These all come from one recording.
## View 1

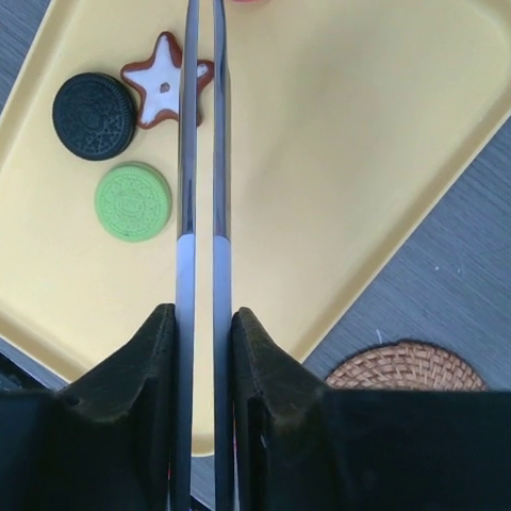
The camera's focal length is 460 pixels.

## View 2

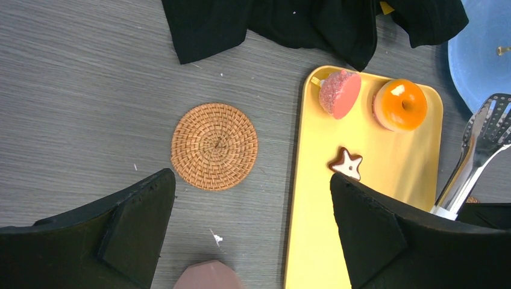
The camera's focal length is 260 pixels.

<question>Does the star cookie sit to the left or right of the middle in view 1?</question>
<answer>left</answer>
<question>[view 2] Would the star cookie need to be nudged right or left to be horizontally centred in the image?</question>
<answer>left</answer>
